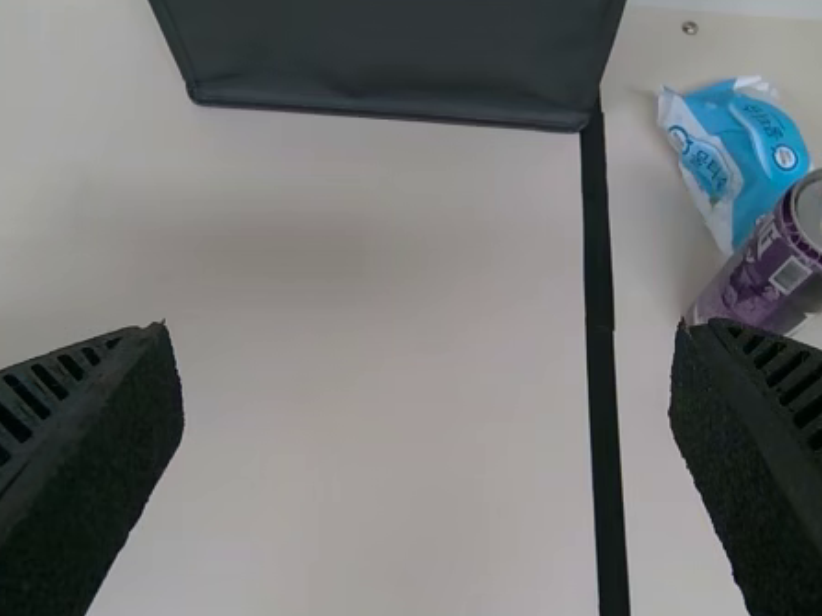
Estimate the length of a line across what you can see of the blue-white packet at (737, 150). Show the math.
True span ≈ 8.0 cm
Edge pixels: (682, 178), (791, 123)
Apparent span = √((791 - 682)² + (178 - 123)²) = 122 px
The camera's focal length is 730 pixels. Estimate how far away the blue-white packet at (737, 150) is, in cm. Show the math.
Depth = focal length × true span / apparent span = 730 × 8.0 / 122 = 47.9 cm
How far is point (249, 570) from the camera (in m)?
0.396
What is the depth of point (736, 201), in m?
0.475
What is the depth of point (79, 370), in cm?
9.7
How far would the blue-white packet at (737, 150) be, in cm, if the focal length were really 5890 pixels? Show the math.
Depth = focal length × true span / apparent span = 5890 × 8.0 / 122 = 386.2 cm
